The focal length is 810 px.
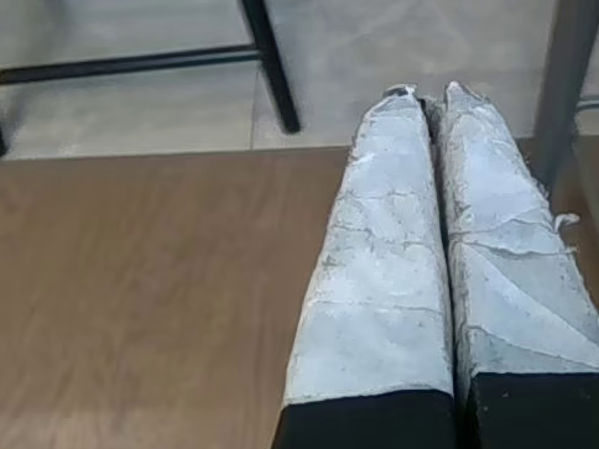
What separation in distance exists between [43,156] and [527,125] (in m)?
0.647

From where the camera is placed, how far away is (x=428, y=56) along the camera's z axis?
3.754 ft

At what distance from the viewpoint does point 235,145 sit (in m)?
1.072

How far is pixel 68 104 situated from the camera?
45.01 inches

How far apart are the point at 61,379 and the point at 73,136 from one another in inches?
14.19

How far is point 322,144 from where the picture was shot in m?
1.059

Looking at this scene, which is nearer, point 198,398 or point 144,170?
point 198,398

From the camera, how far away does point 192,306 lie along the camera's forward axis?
929 mm

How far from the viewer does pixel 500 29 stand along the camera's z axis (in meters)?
1.168

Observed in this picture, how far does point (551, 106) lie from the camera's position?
2.635 ft

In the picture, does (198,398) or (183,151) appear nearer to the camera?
(198,398)

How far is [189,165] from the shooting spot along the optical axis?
1.057 meters

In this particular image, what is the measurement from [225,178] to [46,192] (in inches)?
9.04

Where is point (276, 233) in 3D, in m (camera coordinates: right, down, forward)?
(-0.027, 0.009, 0.980)

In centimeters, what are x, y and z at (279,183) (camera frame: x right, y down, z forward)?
(-2.5, -5.4, 102.5)

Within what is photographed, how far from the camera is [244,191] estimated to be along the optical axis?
3.360ft

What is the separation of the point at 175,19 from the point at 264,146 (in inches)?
12.43

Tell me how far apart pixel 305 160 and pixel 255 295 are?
20.7 centimetres

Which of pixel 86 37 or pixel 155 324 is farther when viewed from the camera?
pixel 86 37

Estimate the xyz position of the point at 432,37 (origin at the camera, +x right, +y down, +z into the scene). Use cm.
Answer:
(19.8, -27.9, 116.7)

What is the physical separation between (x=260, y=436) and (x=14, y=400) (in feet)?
0.873
